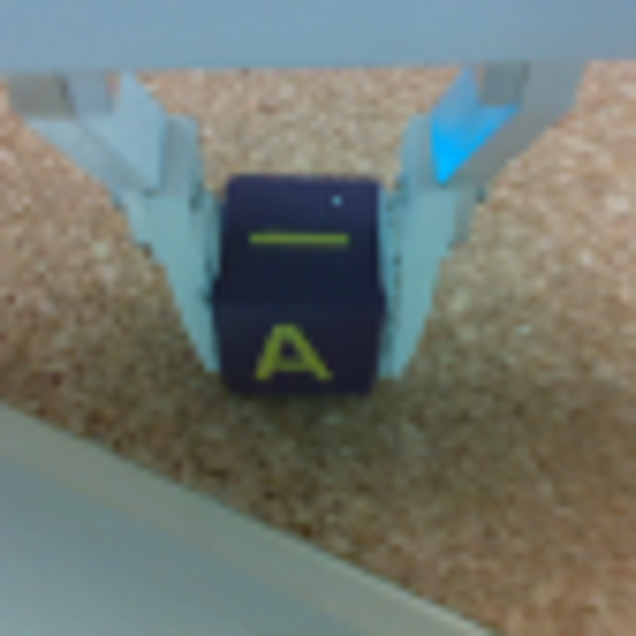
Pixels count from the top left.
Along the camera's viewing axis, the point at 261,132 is 23.2 cm out.
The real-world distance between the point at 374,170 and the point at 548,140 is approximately 5.6 cm.
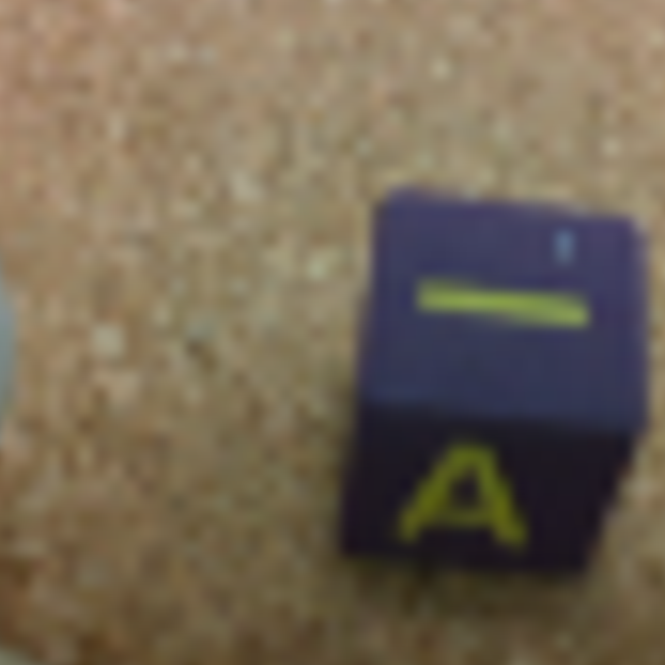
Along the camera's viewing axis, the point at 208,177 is 25.4 cm out.
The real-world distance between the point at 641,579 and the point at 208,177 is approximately 9.2 cm.
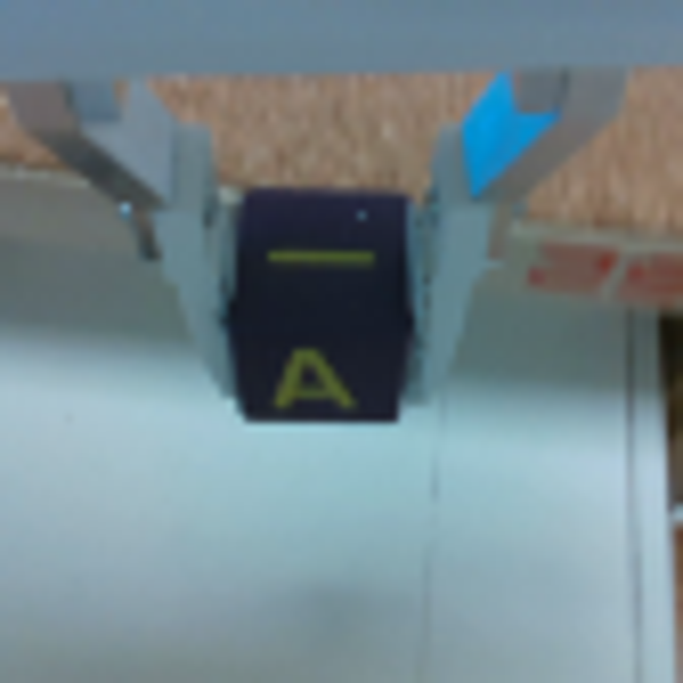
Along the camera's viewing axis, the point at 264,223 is 17.3 cm out.
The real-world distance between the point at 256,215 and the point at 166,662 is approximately 17.9 cm.
